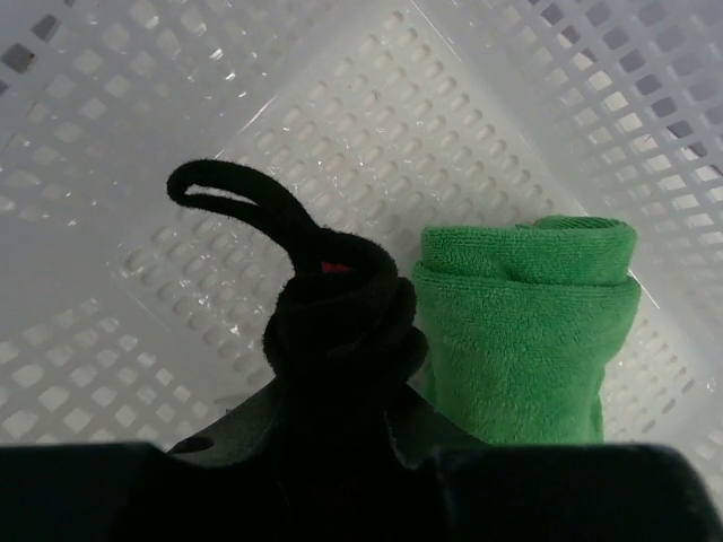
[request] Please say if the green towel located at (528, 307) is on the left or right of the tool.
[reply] right
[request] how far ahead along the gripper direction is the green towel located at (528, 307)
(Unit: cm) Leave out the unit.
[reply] 0.7
